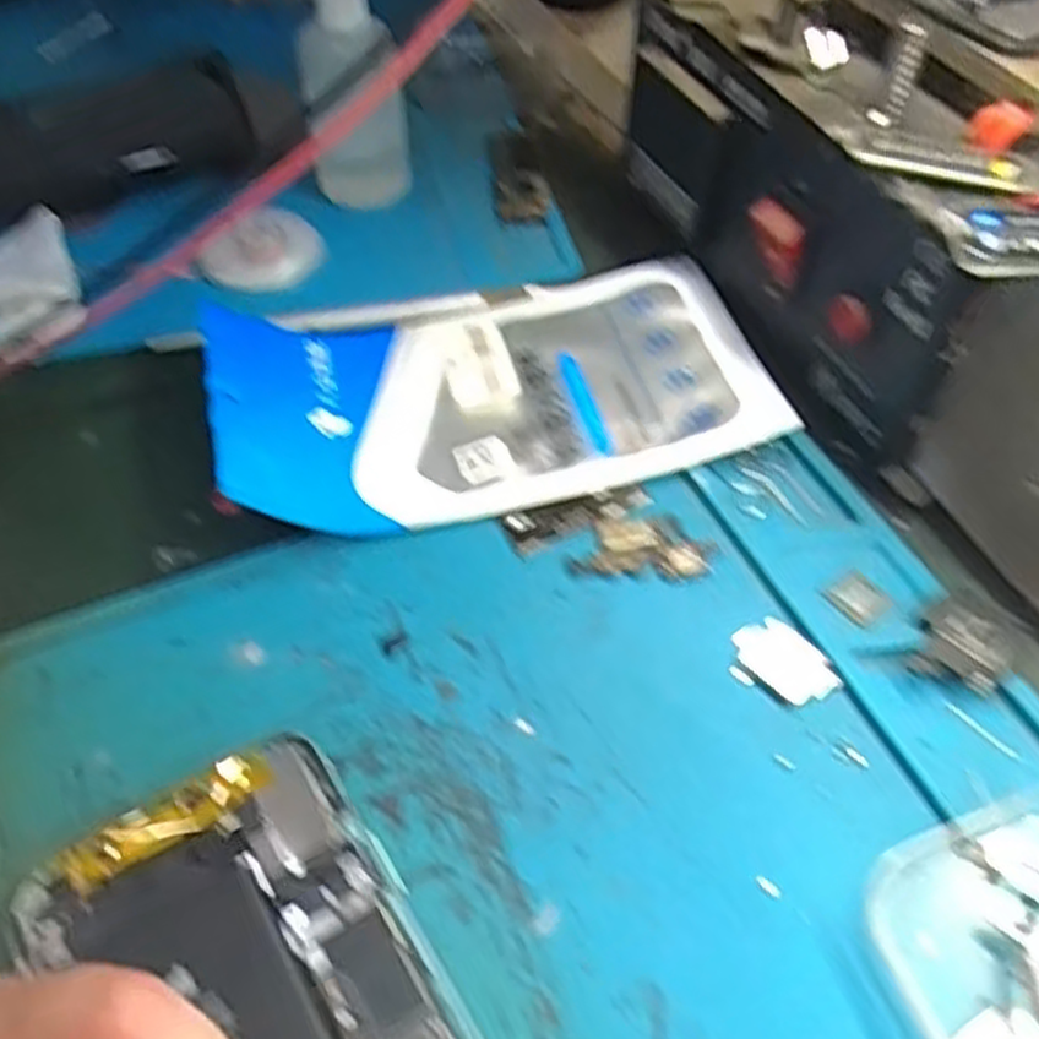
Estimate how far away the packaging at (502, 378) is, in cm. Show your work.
Edge pixels: (209, 433), (771, 378)
Actual size ≈ 17.5 cm
Size in pixels = √((771 − 209)² + (433 − 378)²) = 565 px
Focal length ≈ 980 px
Depth = focal length × actual size / size in pixels = 980 × 17.5 / 565 = 30.4 cm
